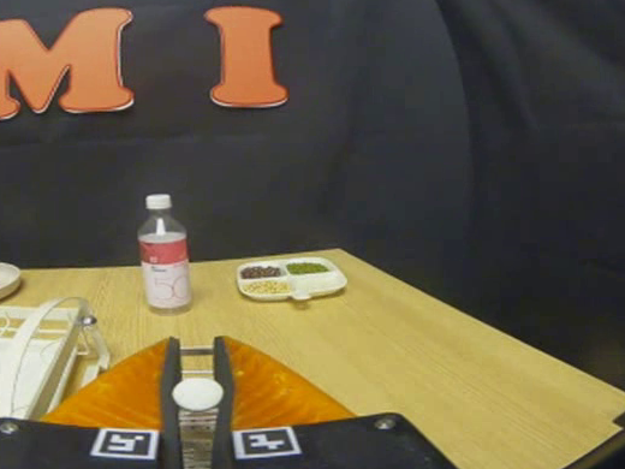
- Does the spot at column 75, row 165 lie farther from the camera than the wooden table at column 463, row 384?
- Yes.
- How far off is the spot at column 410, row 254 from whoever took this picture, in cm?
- Roughly 88.5 cm from the viewpoint.
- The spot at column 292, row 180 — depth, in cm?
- Somewhere near 76.5 cm.
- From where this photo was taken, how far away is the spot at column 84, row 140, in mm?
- Its depth is about 613 mm.
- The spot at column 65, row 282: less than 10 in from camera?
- No.
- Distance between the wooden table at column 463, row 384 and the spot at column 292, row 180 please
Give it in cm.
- Around 55.0 cm.
